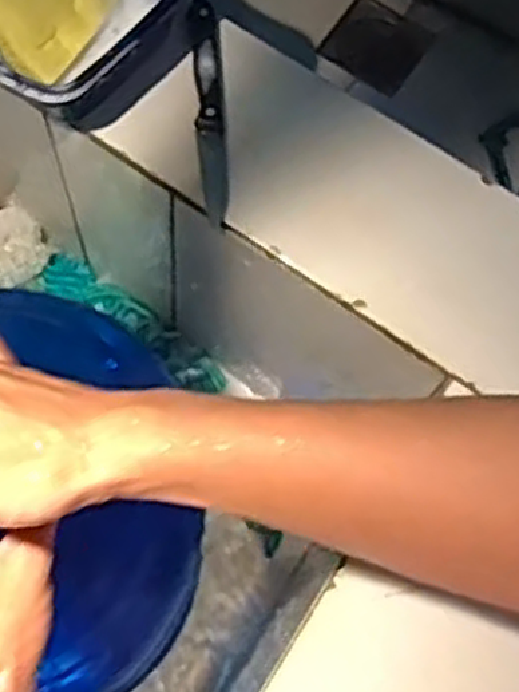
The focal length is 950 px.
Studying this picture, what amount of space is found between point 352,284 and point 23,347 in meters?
0.22

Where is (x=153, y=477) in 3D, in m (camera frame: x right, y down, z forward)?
(-0.042, 0.048, 0.383)

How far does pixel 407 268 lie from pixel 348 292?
0.04 m

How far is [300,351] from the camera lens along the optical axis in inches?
36.07

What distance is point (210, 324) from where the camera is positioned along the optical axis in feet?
3.14

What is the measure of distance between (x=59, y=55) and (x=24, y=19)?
34 millimetres

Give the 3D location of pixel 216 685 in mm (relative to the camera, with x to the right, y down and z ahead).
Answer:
(-41, 289, 912)

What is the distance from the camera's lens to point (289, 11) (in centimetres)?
110.8

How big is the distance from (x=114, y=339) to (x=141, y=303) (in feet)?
1.17

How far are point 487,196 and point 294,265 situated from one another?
5.67 inches

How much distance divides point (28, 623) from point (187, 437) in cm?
14.3

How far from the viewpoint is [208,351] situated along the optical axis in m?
0.98

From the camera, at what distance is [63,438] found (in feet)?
1.24

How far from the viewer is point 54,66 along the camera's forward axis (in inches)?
24.77

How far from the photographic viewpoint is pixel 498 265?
65.4 cm

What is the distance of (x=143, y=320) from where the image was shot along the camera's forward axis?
0.97 meters

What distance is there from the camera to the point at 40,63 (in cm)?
62.1

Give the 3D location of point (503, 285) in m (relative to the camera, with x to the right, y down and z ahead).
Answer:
(0.161, -0.043, 0.652)
